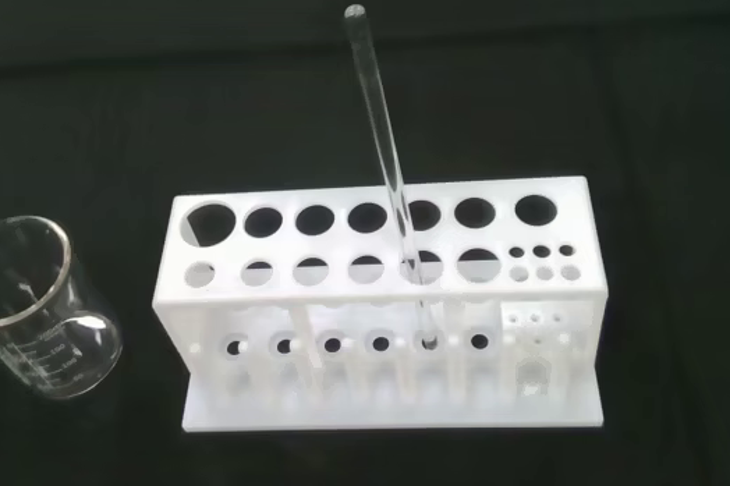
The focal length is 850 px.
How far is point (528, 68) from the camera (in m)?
0.633
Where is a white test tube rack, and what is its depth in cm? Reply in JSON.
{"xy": [268, 340], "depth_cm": 51.0}
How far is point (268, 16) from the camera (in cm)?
70.9
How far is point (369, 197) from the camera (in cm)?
46.2
